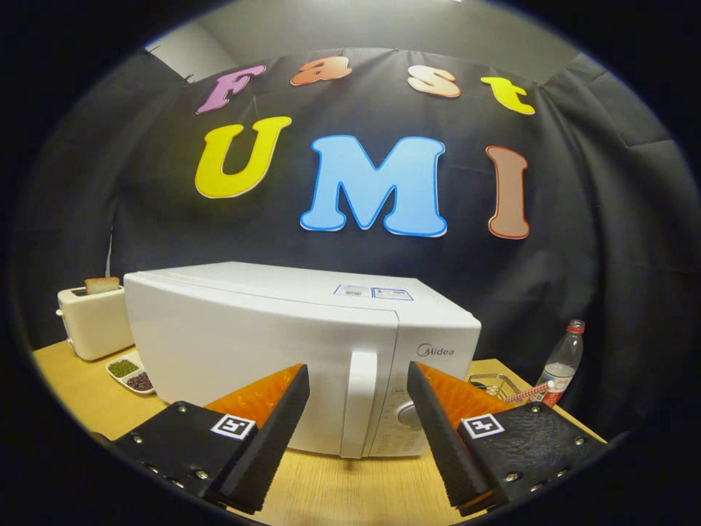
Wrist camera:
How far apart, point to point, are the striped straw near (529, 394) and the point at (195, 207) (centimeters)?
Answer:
approximately 87.6 centimeters
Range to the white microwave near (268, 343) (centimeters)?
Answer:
approximately 17.2 centimeters
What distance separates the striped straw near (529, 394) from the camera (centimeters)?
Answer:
approximately 19.7 centimeters
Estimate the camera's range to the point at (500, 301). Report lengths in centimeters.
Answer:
approximately 51.2 centimeters
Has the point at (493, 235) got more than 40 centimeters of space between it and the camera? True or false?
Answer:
true
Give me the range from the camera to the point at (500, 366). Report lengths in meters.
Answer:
approximately 0.467 meters
